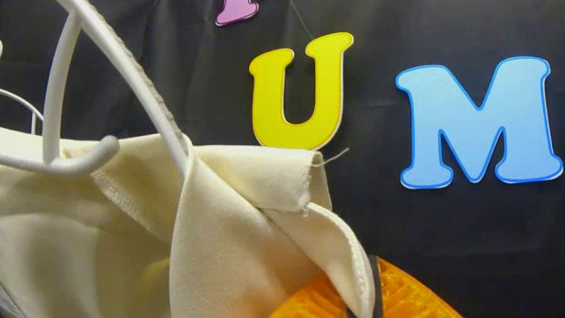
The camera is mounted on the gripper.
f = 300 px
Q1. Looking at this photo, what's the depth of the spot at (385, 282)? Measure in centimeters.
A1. About 11.3 cm.

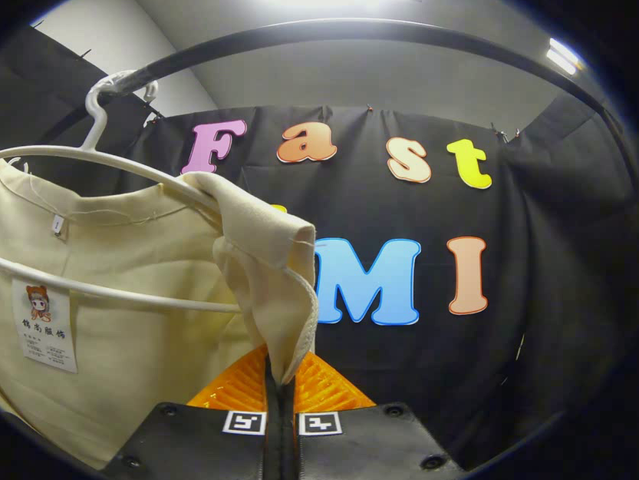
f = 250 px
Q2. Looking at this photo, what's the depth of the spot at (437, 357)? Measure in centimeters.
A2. About 65.5 cm.

